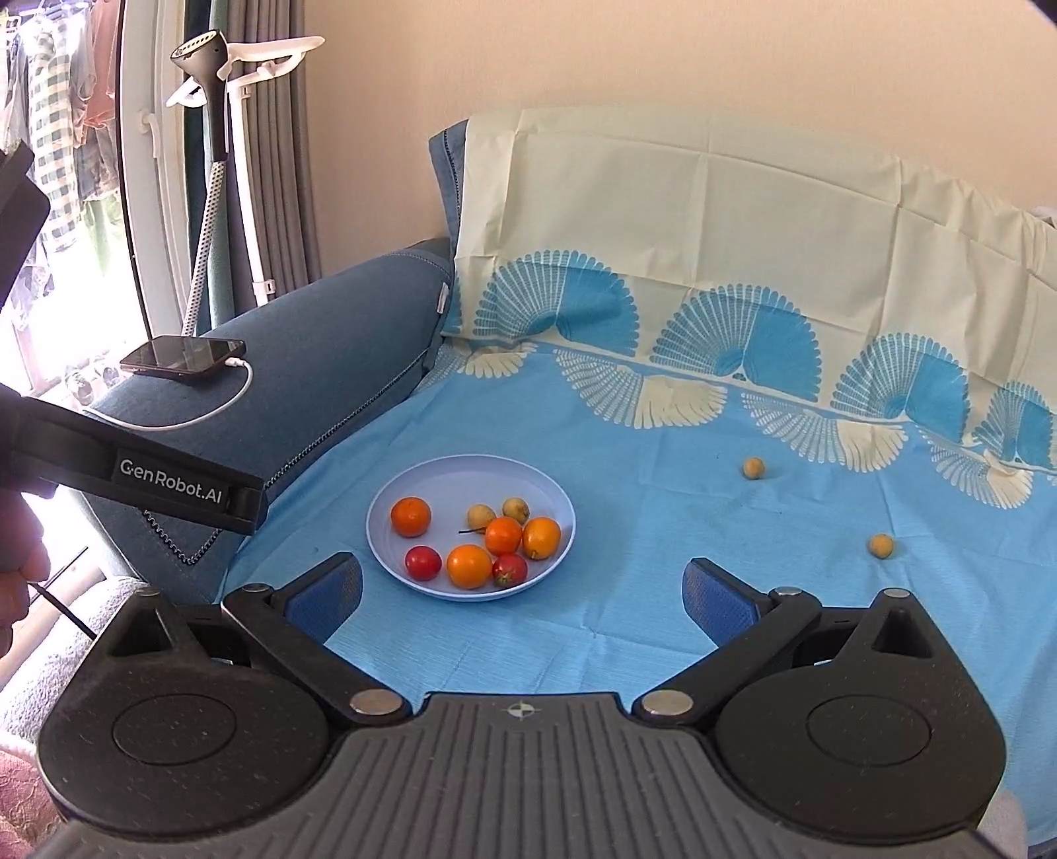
**Question:** If the picture were rotated 90 degrees clockwise, would the phone at pixel (170, 356) appear below or above the orange at pixel (468, 561)?
**Answer:** above

**Question:** Suppose the gripper picks items starting from the bottom of the frame and working up. Which of the orange at pixel (468, 561) or the phone at pixel (170, 356) does it pick second?
**Answer:** the phone

**Question:** If a line-scan sensor read this frame column by column starting from the left edge, which would it capture first, the orange at pixel (468, 561) or the phone at pixel (170, 356)?
**Answer:** the phone

**Question:** If this photo were rotated 180 degrees, which would then sit nearer the top edge, the phone at pixel (170, 356) or the orange at pixel (468, 561)?
**Answer:** the orange

